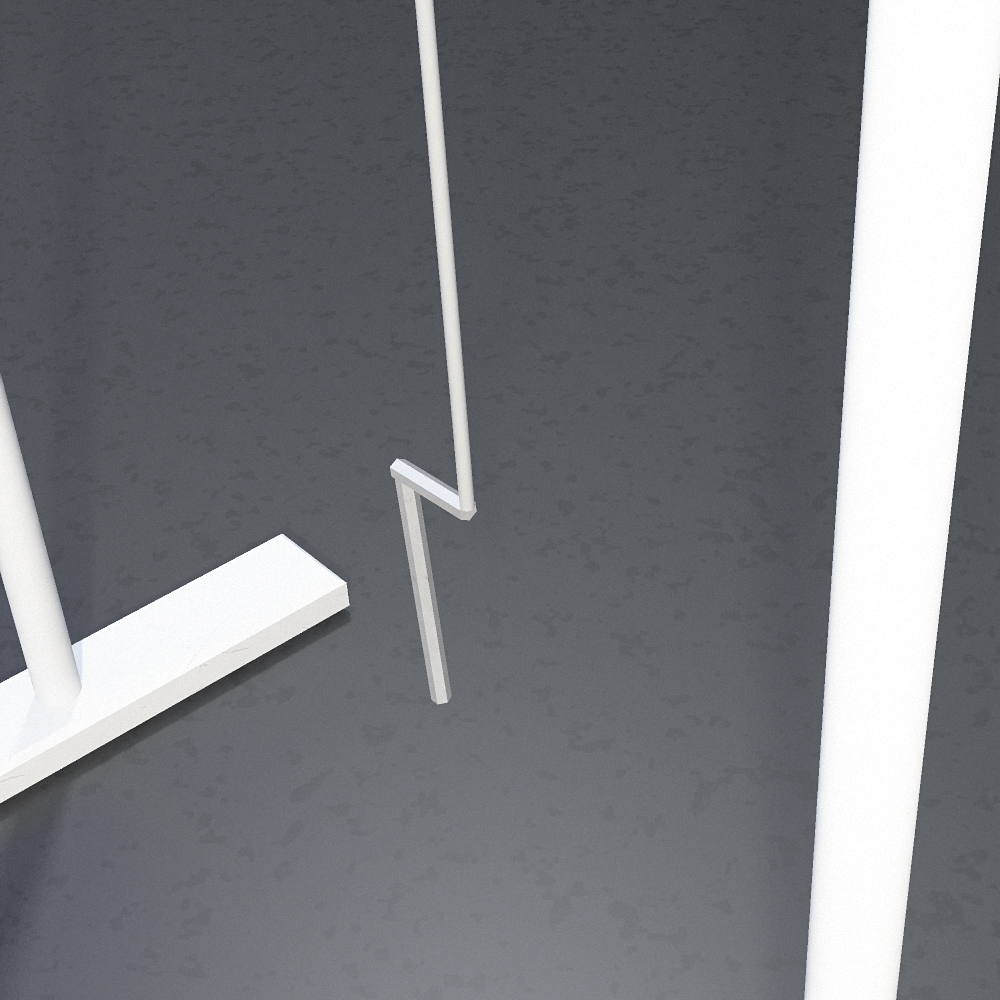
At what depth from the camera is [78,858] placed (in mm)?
444

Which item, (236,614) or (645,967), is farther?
(236,614)

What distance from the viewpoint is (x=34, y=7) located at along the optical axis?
2.866 feet

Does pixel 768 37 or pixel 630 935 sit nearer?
pixel 630 935

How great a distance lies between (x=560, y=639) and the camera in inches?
19.54

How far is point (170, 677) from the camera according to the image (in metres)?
0.48

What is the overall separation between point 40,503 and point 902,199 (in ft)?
1.41

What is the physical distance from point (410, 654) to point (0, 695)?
0.347ft

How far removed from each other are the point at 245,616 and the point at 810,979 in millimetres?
277

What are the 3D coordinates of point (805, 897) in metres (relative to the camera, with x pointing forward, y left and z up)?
(0.422, -0.069, -0.090)

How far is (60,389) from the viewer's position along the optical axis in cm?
60.9

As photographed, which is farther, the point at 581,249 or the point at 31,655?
the point at 581,249

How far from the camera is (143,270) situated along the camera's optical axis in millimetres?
668

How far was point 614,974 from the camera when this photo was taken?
0.41 m

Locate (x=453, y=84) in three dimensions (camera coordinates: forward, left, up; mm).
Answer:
(779, 19, 174)

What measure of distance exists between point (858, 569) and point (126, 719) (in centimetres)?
31.2

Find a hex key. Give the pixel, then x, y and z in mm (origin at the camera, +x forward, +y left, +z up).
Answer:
(420, 563), at (284, 12, -10)

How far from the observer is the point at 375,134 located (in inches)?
29.35
